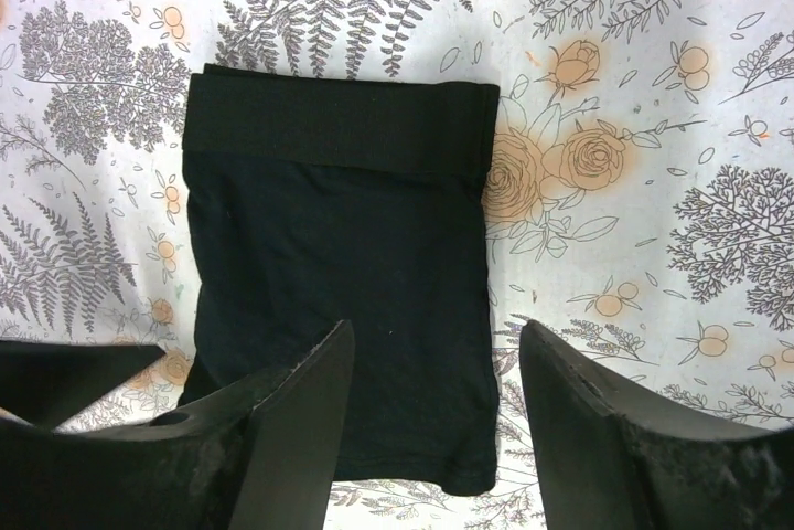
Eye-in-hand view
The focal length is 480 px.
Prompt: To spot the flowery table cover at (696, 140) near the beginning of an edge-to-edge sweep of the photo, should the sweep begin at the left or right edge? Return JSON.
Response: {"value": "right"}

Prompt: Would the flowery table cover at (696, 140) be on the left or right hand side of a person looking over the camera's shoulder? Return JSON.
Response: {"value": "right"}

